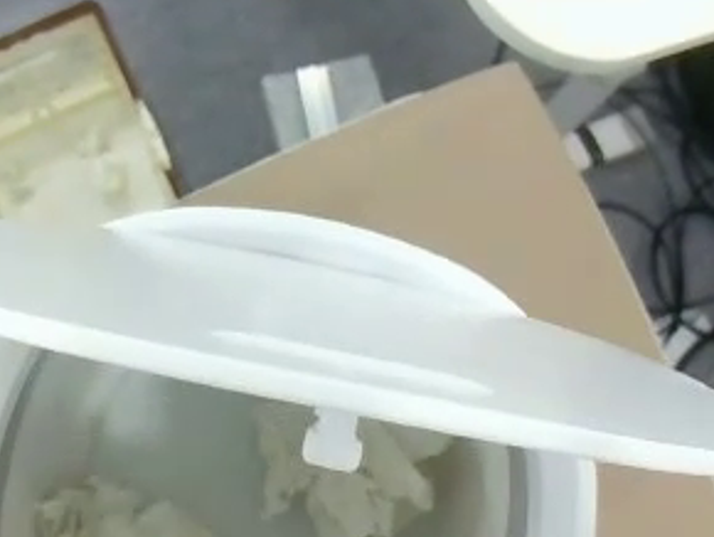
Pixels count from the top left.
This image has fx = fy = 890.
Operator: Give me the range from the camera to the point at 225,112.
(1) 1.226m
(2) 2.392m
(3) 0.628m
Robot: 1
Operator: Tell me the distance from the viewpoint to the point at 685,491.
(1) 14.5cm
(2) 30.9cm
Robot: 2
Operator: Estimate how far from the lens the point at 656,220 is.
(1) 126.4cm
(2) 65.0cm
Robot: 1
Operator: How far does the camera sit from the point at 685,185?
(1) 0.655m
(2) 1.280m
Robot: 2
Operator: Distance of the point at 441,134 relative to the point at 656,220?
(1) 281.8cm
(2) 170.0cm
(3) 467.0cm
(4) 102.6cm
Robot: 4
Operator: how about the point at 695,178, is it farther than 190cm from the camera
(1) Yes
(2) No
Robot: 2
